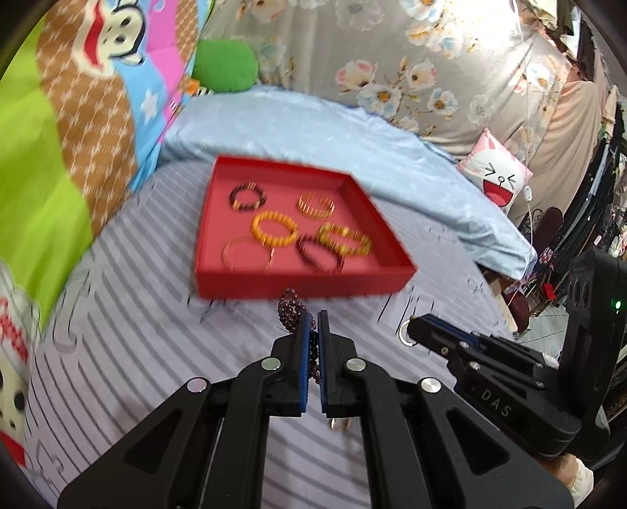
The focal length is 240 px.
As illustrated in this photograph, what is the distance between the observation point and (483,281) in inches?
15.89

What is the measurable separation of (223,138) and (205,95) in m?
0.48

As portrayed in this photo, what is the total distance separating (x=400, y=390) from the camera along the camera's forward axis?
69 mm

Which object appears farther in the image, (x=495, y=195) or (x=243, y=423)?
(x=495, y=195)

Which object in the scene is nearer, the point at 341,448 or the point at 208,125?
the point at 341,448

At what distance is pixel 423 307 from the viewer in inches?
11.86

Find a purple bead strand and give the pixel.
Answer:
(292, 305)

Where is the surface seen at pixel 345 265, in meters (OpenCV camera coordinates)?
(0.041, 0.014, 0.312)

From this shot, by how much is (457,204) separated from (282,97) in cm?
81.3

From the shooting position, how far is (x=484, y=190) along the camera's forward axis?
38.02 inches

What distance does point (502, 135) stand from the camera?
0.96 metres

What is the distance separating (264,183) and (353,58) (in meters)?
0.94

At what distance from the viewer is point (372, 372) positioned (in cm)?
7.2

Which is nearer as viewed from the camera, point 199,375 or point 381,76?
point 199,375

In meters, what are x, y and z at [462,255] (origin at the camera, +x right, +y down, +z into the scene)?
(0.324, 0.001, 0.453)

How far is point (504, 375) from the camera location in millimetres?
88

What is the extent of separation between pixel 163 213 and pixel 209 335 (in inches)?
7.55

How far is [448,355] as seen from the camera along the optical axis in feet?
0.41
